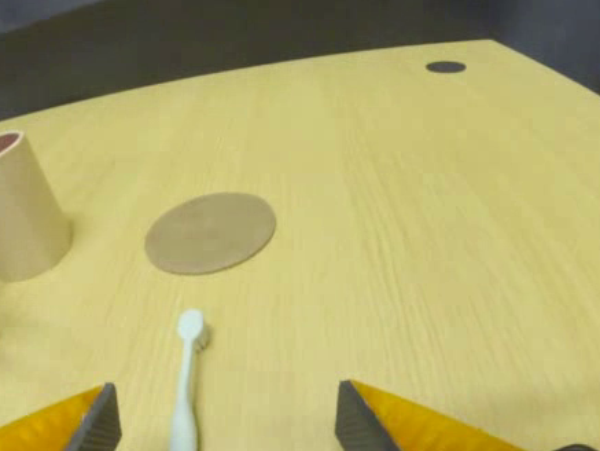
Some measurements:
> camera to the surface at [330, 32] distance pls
60.0cm
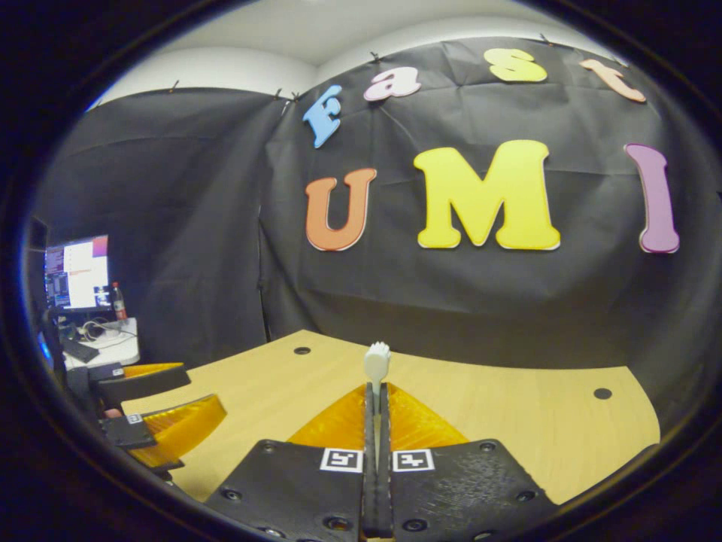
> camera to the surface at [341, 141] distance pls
81.3cm
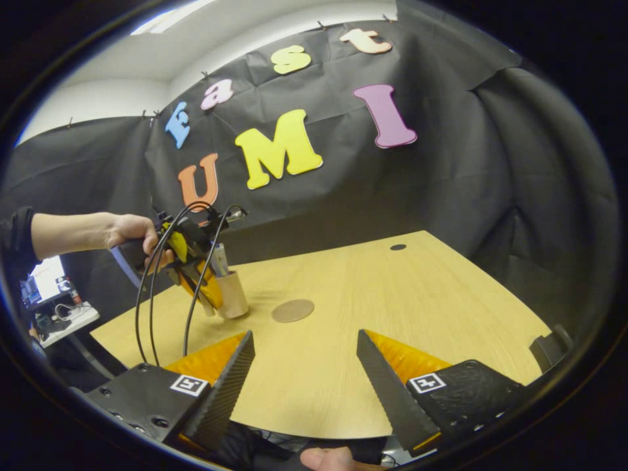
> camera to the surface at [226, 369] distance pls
8.4cm
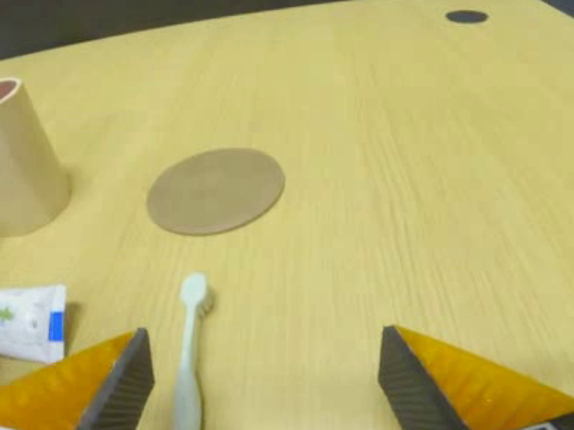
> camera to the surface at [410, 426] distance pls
12.2cm
